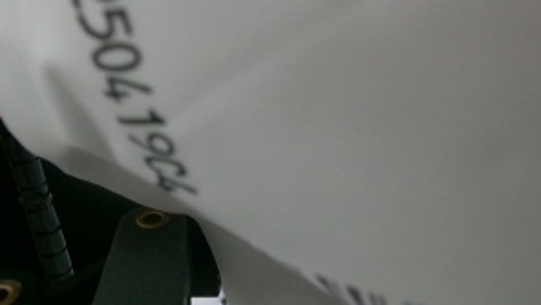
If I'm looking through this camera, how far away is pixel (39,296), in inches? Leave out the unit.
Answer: 2.5
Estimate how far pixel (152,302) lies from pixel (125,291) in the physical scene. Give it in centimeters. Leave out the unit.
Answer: 0.5
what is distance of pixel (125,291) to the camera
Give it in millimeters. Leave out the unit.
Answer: 63
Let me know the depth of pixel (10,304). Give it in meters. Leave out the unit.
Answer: 0.062
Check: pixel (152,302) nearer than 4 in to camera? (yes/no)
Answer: Yes
